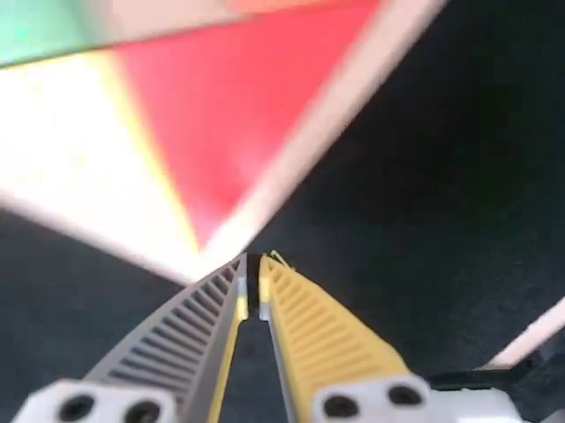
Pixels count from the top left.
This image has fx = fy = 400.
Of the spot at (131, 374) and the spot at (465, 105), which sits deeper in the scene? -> the spot at (465, 105)
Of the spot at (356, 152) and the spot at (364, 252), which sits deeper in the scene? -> the spot at (364, 252)
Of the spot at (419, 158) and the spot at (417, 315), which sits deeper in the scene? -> the spot at (417, 315)
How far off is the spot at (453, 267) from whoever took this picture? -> ~156 mm
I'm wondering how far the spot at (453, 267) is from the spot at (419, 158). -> ~51 mm
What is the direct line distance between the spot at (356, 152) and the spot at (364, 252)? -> ~42 mm
